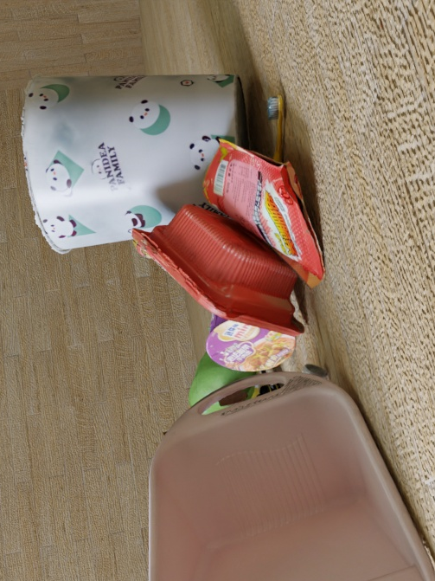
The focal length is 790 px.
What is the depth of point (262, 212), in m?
0.799
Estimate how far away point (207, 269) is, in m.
0.852
